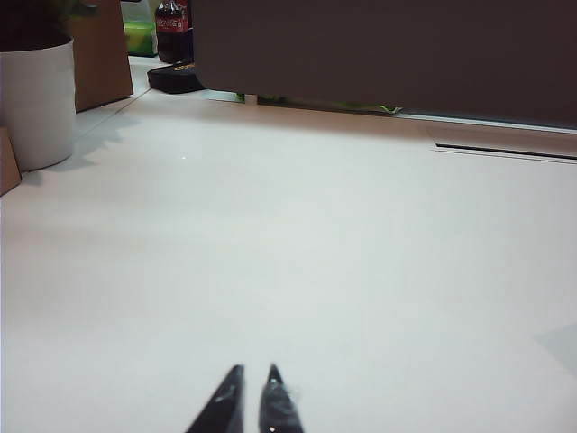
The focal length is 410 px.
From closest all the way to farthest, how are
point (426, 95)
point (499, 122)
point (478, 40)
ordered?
point (478, 40), point (426, 95), point (499, 122)

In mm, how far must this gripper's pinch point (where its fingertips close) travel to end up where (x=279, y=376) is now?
183

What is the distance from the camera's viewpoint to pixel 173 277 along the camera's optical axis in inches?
13.38

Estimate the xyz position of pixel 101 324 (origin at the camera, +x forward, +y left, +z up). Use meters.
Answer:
(0.293, 0.138, -0.076)

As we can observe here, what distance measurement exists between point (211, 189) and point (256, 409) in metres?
0.280

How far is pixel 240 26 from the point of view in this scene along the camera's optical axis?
0.684m

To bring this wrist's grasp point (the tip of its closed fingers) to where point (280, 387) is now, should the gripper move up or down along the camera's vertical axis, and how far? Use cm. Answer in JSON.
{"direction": "down", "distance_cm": 6.9}

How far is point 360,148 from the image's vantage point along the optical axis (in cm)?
61.3

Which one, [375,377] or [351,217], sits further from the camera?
[351,217]

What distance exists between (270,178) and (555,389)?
35.2 centimetres

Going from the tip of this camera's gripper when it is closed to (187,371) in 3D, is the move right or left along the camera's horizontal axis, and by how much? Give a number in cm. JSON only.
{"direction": "left", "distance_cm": 6.0}

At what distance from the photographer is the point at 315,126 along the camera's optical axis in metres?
0.683

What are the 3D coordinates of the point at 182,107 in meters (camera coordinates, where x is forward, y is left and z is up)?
(0.718, 0.199, 0.192)

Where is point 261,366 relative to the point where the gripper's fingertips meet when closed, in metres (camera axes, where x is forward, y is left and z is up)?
(0.176, 0.013, -0.061)

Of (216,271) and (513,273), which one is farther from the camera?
(513,273)

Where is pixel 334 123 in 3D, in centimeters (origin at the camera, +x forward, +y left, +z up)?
(70.3, -6.5, 16.2)

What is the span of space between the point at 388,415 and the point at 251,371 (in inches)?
3.51

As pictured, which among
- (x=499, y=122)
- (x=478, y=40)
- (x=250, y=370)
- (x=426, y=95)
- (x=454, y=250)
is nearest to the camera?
(x=250, y=370)

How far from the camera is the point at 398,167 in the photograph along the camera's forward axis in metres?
0.563

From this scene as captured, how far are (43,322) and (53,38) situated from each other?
0.364 metres

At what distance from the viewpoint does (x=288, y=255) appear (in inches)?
14.79

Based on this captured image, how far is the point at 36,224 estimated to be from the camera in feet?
1.278

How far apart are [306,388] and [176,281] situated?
0.461 feet

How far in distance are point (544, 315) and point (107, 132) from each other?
0.578 metres

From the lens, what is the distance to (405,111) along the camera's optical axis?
2.531 ft

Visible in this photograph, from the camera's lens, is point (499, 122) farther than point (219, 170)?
Yes

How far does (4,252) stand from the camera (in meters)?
0.352
